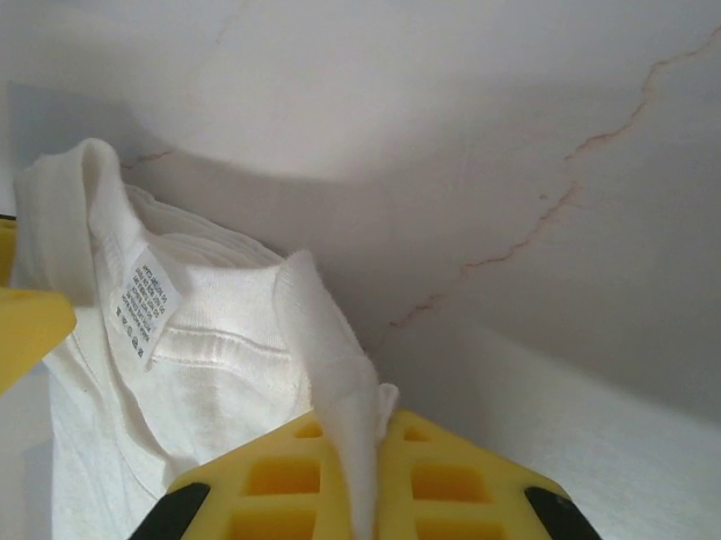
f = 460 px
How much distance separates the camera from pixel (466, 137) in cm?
11.1 cm.
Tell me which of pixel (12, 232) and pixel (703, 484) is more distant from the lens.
Pixel (12, 232).
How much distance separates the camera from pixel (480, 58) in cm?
10.7 cm.
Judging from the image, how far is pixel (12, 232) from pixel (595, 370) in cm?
24.3 cm.
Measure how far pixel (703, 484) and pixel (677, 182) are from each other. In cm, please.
6.1 cm.
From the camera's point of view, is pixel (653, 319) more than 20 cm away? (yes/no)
No.
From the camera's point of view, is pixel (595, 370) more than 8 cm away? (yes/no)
Yes.
